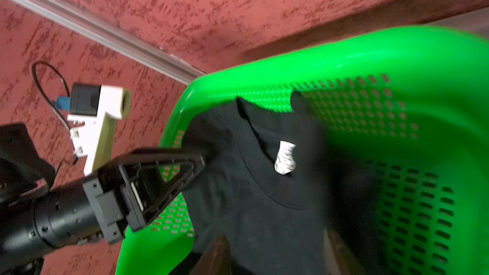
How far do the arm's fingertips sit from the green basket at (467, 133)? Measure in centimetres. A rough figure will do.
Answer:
Something like 11 centimetres.
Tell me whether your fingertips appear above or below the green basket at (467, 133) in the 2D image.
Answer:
In the 2D image, the fingertips are below the green basket at (467, 133).
